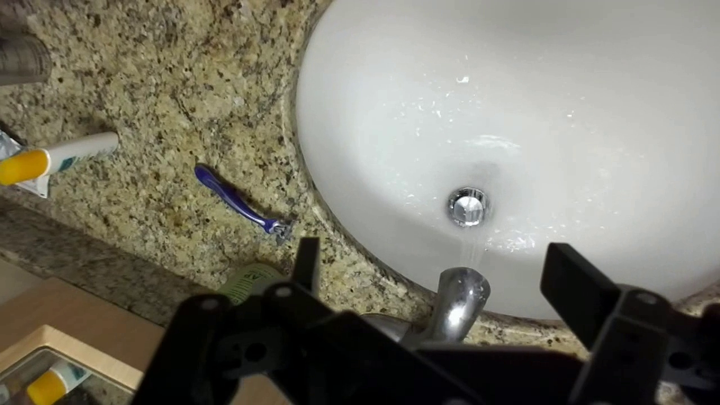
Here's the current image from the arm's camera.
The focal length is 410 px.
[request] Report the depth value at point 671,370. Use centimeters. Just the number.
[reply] 12
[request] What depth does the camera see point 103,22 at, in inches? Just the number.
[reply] 17
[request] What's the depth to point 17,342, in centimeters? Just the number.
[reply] 39
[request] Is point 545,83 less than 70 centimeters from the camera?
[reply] Yes.
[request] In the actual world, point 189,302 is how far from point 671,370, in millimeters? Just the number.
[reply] 133
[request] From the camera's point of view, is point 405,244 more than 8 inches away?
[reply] Yes.
